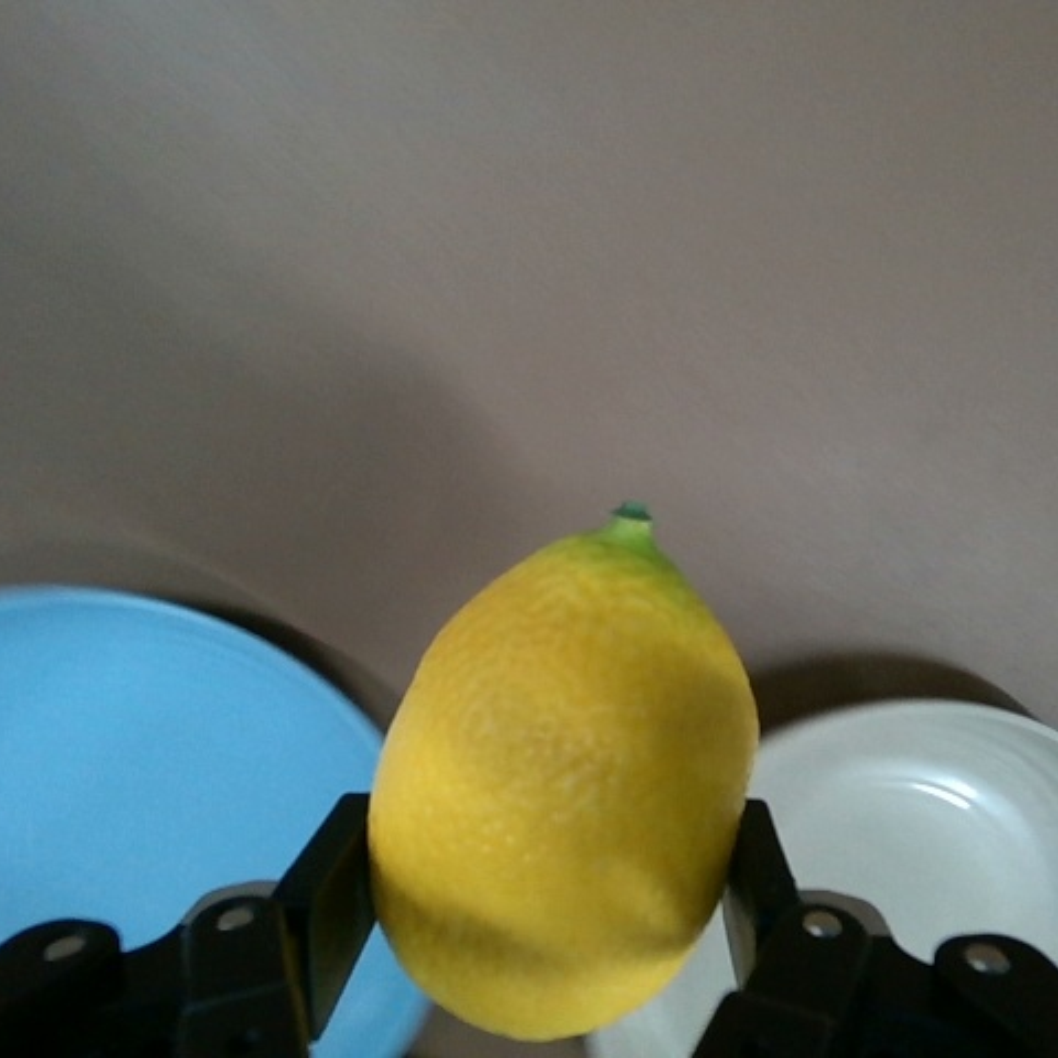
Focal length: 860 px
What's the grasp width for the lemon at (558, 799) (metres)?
0.069 m.
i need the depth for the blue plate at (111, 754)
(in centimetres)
26.0 cm.
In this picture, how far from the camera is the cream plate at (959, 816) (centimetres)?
29.0 cm.
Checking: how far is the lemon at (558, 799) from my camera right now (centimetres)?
11.6 cm.
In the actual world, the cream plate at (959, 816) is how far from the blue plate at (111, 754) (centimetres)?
27.5 cm.
